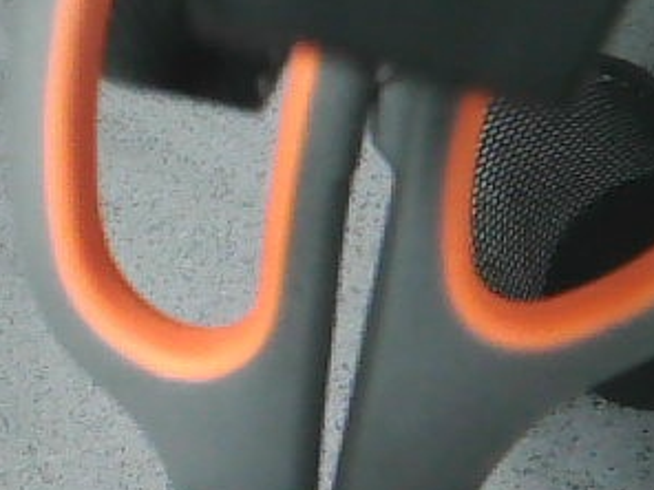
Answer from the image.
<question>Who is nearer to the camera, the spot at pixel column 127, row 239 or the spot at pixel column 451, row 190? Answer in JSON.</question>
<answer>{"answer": "spot at pixel column 451, row 190"}</answer>
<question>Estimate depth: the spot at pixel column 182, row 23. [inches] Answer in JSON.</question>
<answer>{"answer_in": 4.2}</answer>
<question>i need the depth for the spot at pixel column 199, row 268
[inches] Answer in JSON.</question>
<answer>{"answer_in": 19.7}</answer>
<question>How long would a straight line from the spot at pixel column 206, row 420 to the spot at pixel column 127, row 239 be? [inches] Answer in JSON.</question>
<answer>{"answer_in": 16.9}</answer>
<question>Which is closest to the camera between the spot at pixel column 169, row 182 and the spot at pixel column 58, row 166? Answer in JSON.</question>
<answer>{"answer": "spot at pixel column 58, row 166"}</answer>
